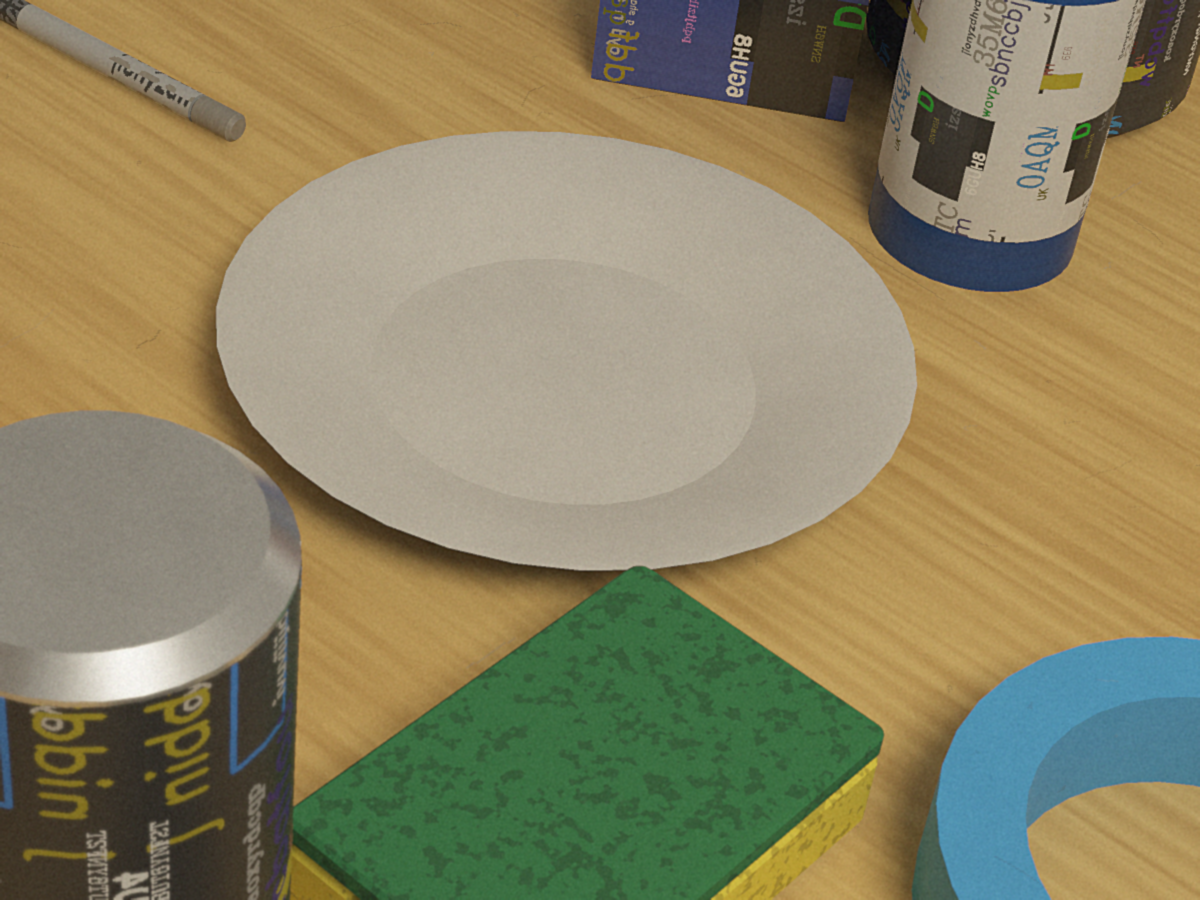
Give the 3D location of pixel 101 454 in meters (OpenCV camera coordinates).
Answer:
(-0.065, 0.001, 0.323)

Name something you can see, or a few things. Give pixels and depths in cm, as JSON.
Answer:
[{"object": "plate", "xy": [566, 350], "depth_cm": 55.9}]

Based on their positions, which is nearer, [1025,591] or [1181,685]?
[1181,685]

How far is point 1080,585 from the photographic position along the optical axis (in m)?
0.523

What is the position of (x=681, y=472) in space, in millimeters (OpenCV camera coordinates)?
(17, 5, 531)

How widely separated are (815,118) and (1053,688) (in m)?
0.229

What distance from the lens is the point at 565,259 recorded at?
0.585 m

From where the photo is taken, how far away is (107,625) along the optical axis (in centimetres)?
30.0

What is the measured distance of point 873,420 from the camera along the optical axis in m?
0.533

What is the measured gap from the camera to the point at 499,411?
0.540 metres

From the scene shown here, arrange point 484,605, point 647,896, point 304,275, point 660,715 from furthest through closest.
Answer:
point 304,275, point 484,605, point 660,715, point 647,896

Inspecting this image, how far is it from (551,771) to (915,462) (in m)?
0.148

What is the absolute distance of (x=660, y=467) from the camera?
532 mm

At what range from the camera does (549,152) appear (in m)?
0.597

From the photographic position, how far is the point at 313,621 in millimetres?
492

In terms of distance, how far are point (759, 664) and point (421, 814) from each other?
73 millimetres

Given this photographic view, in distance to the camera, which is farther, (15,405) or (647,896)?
(15,405)
